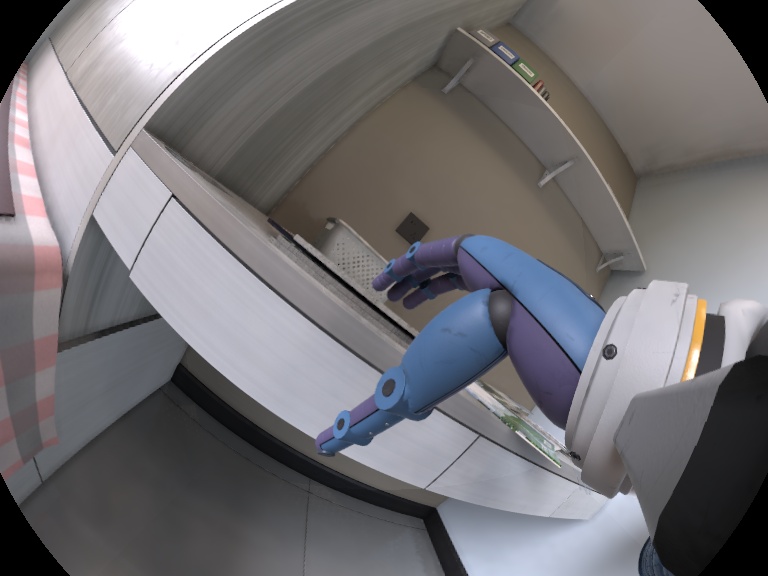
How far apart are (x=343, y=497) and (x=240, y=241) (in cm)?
114.5

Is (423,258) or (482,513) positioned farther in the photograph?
(482,513)

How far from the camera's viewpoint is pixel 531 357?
6.4 cm

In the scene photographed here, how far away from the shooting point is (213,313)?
19.8cm

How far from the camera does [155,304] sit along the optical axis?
0.608ft

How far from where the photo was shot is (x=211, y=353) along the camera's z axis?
20.0 centimetres

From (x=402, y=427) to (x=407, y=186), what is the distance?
2.519ft

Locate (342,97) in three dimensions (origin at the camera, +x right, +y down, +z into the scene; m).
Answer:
(-0.109, -0.501, 0.541)

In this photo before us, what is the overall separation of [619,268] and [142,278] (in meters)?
1.714

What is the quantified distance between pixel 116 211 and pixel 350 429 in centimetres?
32.8

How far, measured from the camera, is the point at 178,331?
7.56 inches

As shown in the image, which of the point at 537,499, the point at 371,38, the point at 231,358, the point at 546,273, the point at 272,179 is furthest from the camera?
the point at 272,179

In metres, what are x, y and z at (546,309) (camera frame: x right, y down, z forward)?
(0.048, 0.006, 0.065)

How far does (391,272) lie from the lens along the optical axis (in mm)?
206

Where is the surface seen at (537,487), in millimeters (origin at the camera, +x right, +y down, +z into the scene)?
(267, 347, 294)

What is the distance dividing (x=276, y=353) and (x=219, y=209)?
141 millimetres

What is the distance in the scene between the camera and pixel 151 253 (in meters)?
0.181

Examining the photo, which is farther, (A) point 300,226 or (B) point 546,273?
(A) point 300,226

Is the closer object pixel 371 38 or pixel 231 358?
pixel 231 358

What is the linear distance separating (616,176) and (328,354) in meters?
1.866

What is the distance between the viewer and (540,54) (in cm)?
88.7

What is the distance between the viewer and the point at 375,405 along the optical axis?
0.108 m

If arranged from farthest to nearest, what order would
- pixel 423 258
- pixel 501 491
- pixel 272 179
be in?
1. pixel 272 179
2. pixel 501 491
3. pixel 423 258
